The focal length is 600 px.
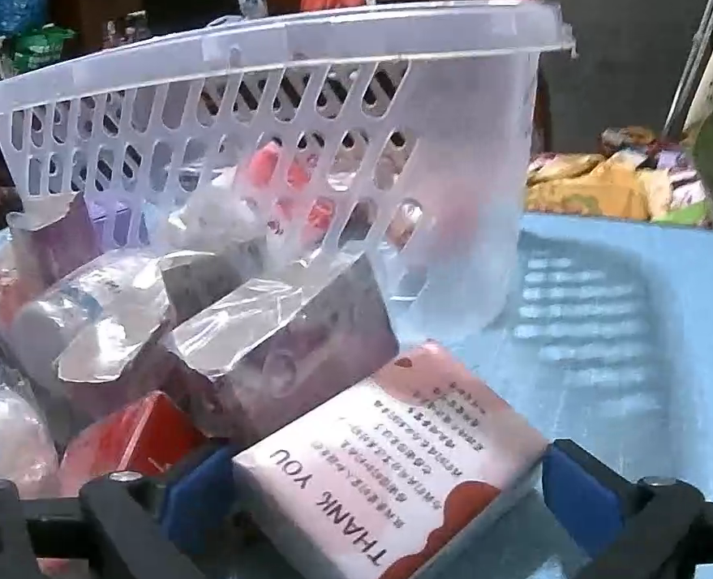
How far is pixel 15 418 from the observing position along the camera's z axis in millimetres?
145

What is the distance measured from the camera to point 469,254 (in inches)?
8.59

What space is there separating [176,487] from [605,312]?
200 mm

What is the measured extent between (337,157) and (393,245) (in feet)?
0.12

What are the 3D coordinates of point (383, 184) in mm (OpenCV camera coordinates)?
(9, -36, 206)

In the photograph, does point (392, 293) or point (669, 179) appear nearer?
point (392, 293)

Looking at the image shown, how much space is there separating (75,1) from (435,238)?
3.31m

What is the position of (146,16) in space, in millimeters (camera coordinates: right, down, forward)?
(-1157, -1479, 2913)

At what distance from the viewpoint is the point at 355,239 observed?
0.716 feet

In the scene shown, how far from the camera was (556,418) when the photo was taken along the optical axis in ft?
0.62

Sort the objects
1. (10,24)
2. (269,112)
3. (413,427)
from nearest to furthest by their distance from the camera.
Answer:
(413,427), (269,112), (10,24)

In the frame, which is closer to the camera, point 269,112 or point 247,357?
point 247,357

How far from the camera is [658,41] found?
84.67 inches

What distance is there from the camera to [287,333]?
157 millimetres

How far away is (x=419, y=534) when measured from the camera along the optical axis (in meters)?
0.12

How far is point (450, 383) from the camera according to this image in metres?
0.15

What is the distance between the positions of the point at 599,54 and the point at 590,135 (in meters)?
0.36

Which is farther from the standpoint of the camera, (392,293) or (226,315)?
(392,293)

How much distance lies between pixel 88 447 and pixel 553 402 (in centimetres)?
14.8

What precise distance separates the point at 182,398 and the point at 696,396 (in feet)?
0.56

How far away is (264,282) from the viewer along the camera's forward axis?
0.17 m

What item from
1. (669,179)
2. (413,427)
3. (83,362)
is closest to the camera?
(413,427)

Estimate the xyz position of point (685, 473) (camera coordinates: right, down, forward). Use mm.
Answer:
(99, 56, 158)
